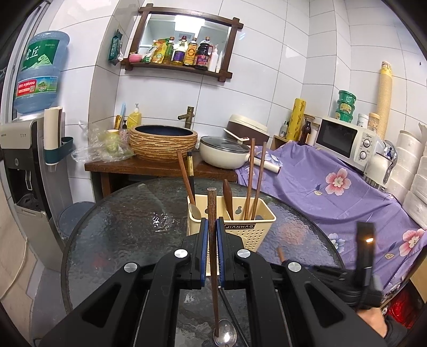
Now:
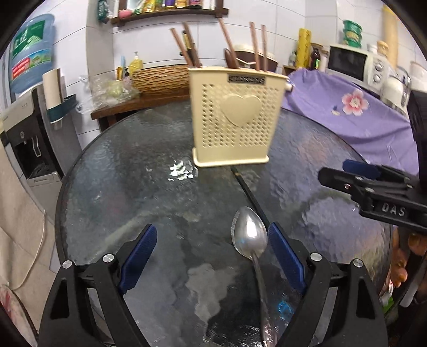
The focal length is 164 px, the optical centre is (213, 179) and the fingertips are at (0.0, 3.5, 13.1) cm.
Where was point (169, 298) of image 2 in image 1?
out of view
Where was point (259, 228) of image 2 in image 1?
[233, 335]
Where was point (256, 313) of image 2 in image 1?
out of view
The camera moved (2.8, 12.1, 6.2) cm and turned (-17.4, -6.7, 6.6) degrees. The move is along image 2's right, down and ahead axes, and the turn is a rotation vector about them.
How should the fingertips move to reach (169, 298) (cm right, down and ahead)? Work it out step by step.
In image 1: out of view, so can't triangulate
Estimated depth ≈ 12.2 cm
Right of the camera ≈ -4.1 cm
Down from the camera ≈ 11.3 cm
Offset = (right, down, depth) - fingertips = (-4.1, 11.3, 12.2) - (0.0, 3.5, 13.1) = (-4.1, 7.8, -0.9) cm
Between the fingers? no
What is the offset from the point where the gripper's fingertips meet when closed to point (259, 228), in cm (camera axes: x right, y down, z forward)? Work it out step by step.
In image 1: (233, 335)
Lens distortion: too large to triangulate
Estimated depth ≈ 16.5 cm
Right of the camera ≈ 4.9 cm
Down from the camera ≈ 5.2 cm
Offset = (right, down, depth) - fingertips = (4.9, 5.2, 16.5) - (0.0, 3.5, 13.1) = (4.9, 1.7, 3.4) cm
Between the fingers? no
